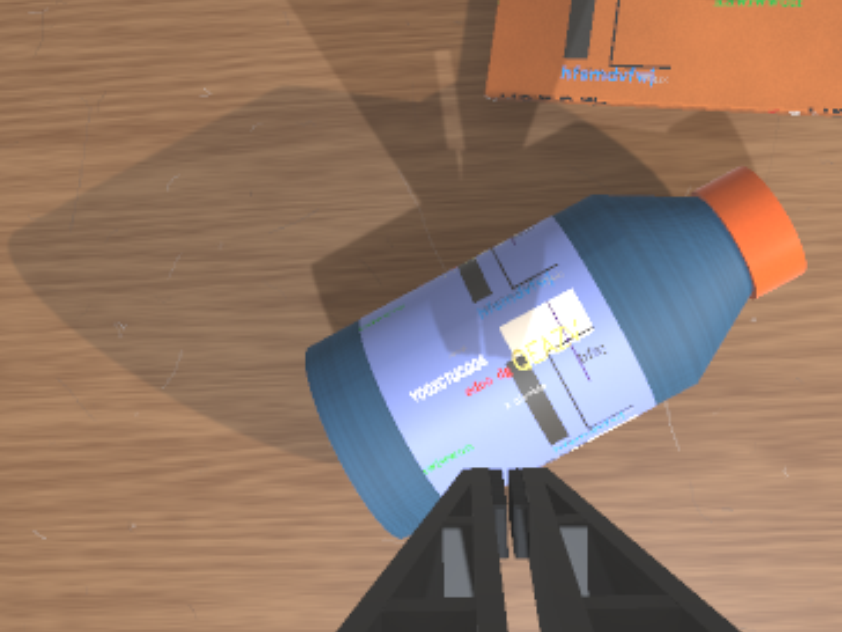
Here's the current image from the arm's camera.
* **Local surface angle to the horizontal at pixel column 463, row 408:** 10 deg
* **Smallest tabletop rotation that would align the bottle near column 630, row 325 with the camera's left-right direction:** 28 deg
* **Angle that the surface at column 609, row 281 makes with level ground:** 11 deg
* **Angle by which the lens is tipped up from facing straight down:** 7 deg
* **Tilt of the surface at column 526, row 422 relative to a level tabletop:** 32 deg
